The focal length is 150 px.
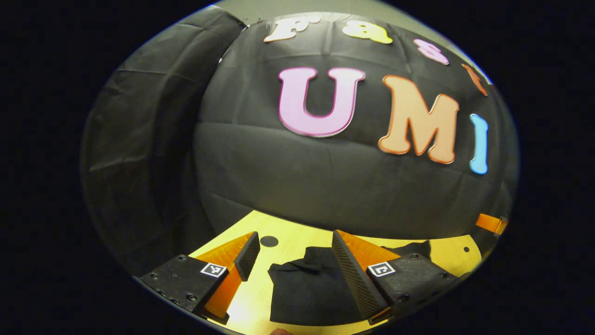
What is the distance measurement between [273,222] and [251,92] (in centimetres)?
55.3

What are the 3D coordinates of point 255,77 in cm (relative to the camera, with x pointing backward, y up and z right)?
(-48.3, 42.8, -17.2)

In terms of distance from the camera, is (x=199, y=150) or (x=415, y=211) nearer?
(x=415, y=211)

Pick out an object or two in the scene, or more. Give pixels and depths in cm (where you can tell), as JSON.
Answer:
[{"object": "yellow wooden table", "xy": [251, 302]}, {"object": "black garment", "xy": [307, 288]}, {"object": "black cloth wall", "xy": [325, 186], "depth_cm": 45.8}]

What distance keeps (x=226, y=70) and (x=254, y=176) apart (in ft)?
2.034

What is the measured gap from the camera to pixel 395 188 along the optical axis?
406 mm

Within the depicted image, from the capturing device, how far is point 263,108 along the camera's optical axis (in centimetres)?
48.2

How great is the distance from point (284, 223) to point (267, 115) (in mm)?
421

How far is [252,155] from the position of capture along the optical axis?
50.1 centimetres

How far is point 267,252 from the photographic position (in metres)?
0.309

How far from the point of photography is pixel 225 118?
52.1cm

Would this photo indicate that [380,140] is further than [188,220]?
No

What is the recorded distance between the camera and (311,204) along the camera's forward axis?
48.1 cm

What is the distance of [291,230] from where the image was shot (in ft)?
1.375

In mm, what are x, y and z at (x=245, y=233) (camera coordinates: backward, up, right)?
(-372, -212, -152)

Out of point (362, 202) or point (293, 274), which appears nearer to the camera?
point (293, 274)

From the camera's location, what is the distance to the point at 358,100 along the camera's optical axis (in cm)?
38.4

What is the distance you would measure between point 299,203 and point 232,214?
1.025 ft
